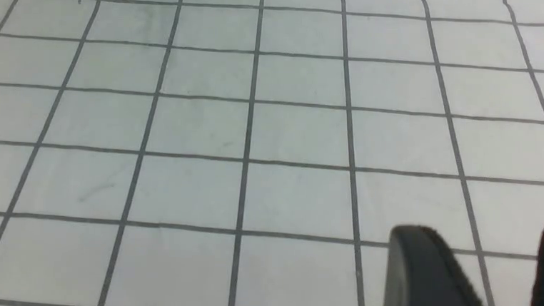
- i need the depth for point column 31, row 21
I need it in centimeters. Reply in plain English.
- 33.3 centimetres or so.
- i need the depth for point column 398, row 105
I need it in centimeters. Reply in plain English.
- 29.6 centimetres or so.
- i need the depth for point column 274, row 3
I need it in centimeters. Reply in plain English.
- 34.9 centimetres or so.
- i need the depth for point column 505, row 41
I need it in centimeters. Reply in plain English.
- 33.2 centimetres or so.
- i need the depth for point column 107, row 299
I need it in centimeters. Reply in plain English.
- 22.2 centimetres or so.
- i need the depth for point column 492, row 23
I need it in centimeters. Reply in plain English.
- 34.1 centimetres or so.
